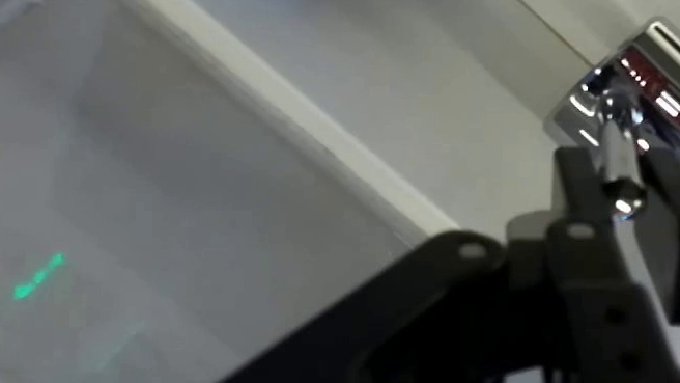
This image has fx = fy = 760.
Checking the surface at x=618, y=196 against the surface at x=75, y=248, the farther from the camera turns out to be the surface at x=75, y=248.
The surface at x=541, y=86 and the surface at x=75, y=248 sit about 0.166 m from each other.
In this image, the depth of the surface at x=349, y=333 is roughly 0.103 m.
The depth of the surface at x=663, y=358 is 0.086 m.
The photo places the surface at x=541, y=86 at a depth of 0.279 m.
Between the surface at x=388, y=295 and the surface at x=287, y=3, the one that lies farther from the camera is the surface at x=287, y=3.
